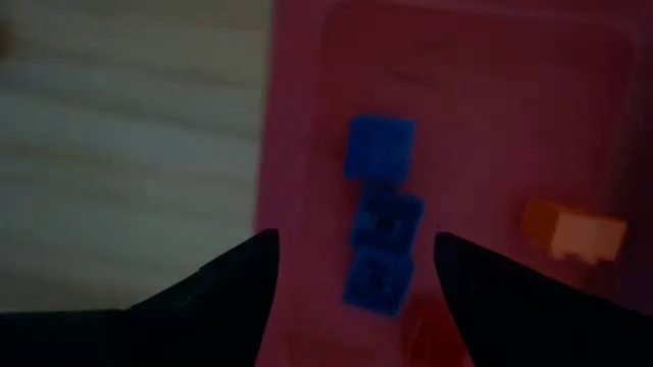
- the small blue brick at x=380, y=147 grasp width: 3.1 cm.
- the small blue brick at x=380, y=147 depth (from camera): 16.7 cm.
